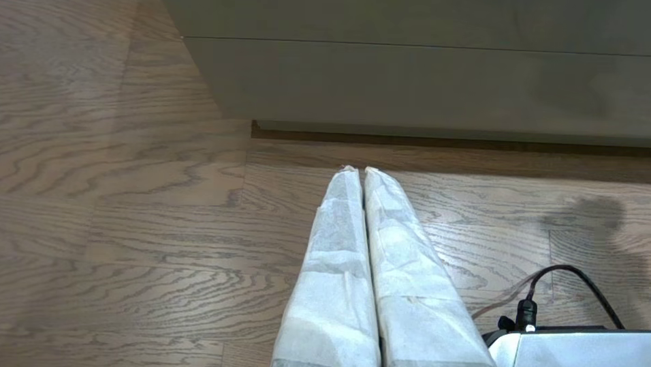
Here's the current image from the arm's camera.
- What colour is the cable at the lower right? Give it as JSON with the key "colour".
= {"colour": "black"}
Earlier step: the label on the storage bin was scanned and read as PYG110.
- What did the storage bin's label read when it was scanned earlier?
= The storage bin's label read PYG110.
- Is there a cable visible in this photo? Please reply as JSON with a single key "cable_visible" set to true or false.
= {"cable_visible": true}
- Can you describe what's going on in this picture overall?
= The view looks down at a wood-grain floor, with two long tapering pieces wrapped in whitish tape or paper reaching in from the bottom. A plain greyish cabinet-like surface runs along the top. At the lower right there is a pale device with a black cable.
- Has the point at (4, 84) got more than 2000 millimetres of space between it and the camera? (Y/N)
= N.
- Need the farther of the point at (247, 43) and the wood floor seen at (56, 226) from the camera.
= wood floor seen at (56, 226)
